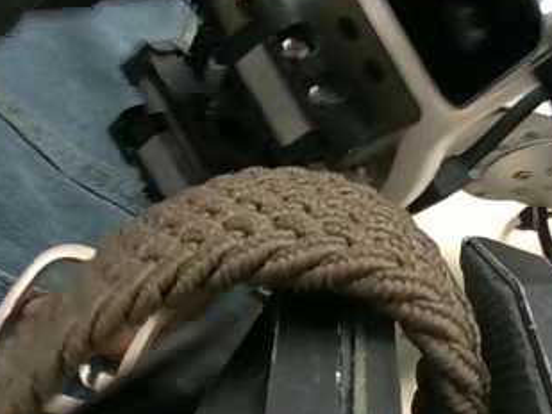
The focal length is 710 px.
the point at (122, 118) or the point at (308, 81) nearer to camera
Tell me briefly. -> The closer one is the point at (308, 81).
Depth to the point at (186, 125), please. Tell me briefly. -> The depth is 14.6 centimeters.
quick check: the point at (426, 166) or the point at (415, 309) closer to cam? Tell me briefly. -> The point at (415, 309) is closer.
Estimate the real-world distance between the point at (122, 118) and the point at (415, 309). Tell me briefly. -> Close to 10.4 centimeters.
Is the separation between the point at (404, 125) and the camera under 5 centimeters? -> no
Estimate the camera's range to the point at (236, 99). Tell me briefly. -> The depth is 13.7 centimeters.
Find the distance between the point at (236, 99) and the point at (426, 166). Tell me briefly. -> 3.9 centimeters or so.
